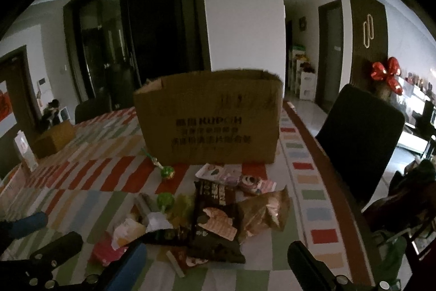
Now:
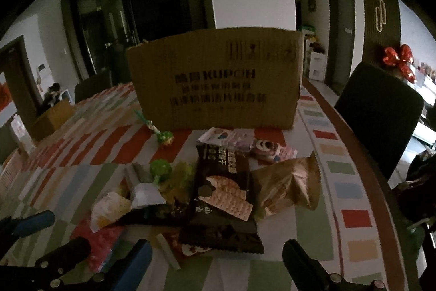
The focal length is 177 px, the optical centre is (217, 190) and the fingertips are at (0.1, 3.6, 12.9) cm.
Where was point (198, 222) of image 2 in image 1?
[198, 242]
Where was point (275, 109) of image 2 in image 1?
[258, 147]
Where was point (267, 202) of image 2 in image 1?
[247, 226]
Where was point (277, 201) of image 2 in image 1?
[256, 226]
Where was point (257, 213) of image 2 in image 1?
[240, 235]
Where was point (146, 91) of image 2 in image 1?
[151, 132]
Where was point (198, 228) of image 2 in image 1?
[197, 246]
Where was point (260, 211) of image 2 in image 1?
[243, 233]
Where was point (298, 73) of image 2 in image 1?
[278, 117]
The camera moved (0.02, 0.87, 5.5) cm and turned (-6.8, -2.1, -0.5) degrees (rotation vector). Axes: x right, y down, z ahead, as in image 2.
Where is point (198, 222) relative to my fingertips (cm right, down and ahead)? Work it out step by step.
Match in image 1: (198, 242)
Lens distortion: small
Without the rotation = (198, 242) rotated by (6.8, 2.1, 0.5) degrees = (205, 220)
Shift in x = 205 - 198 = 7 px, too small to triangulate
Estimated depth: about 12.2 cm
Right of the camera = (x - centre x) * depth / focal length = (198 - 217) * 12.2 / 177 = -1.3 cm
Down from the camera = (y - centre y) * depth / focal length = (222 - 190) * 12.2 / 177 = 2.2 cm
Offset = (right, down, depth) - fingertips = (-1.3, 2.2, 12.2) - (0.1, 3.6, 12.9) = (-1.4, -1.4, -0.7) cm
If I closed now, would that point be between the fingertips? maybe
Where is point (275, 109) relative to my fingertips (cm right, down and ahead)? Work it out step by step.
Match in image 1: (258, 147)
Lens distortion: too large to triangulate
Estimated depth: about 21.6 cm
Right of the camera: about 8.0 cm
Down from the camera: about -11.1 cm
Offset = (right, down, depth) - fingertips = (8.0, -11.1, 21.6) - (0.1, 3.6, 12.9) = (7.9, -14.7, 8.7) cm
If I closed now, would that point be between the fingertips? no
